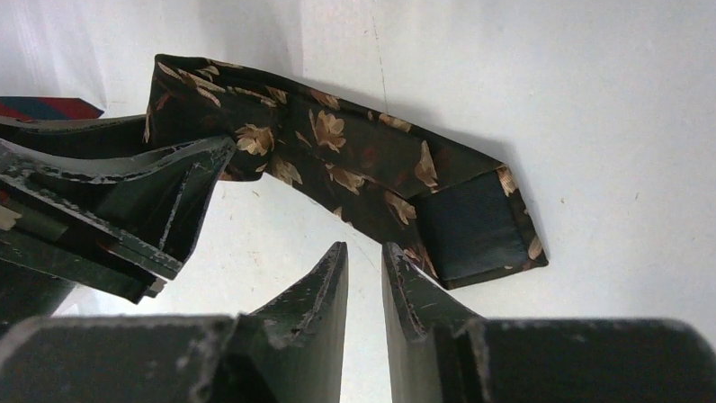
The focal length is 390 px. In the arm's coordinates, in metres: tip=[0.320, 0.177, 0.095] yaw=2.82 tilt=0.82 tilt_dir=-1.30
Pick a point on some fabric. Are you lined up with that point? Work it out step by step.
Fabric: at (365, 162)
Where the gripper would land if it went straight down: (436, 207)
Gap right in the picture ≈ -0.046 m
Gap up in the picture ≈ 0.023 m
Picture right, in the arm's axes = (cos(yaw), sin(yaw)) = (cos(2.82), sin(2.82)) = (-0.949, 0.316)
Picture up, in the arm's axes = (-sin(yaw), cos(yaw)) = (-0.316, -0.949)
Move = gap right × picture right + gap up × picture up = -0.046 × (-0.949, 0.316) + 0.023 × (-0.316, -0.949) = (0.036, -0.036) m
New position = tip + move = (0.320, 0.177) + (0.036, -0.036) = (0.356, 0.141) m
Length of the move = √(0.036² + (-0.036)²) = 0.051 m
Lined up (within 0.02 m)? 0.051 ≥ 0.02, so no
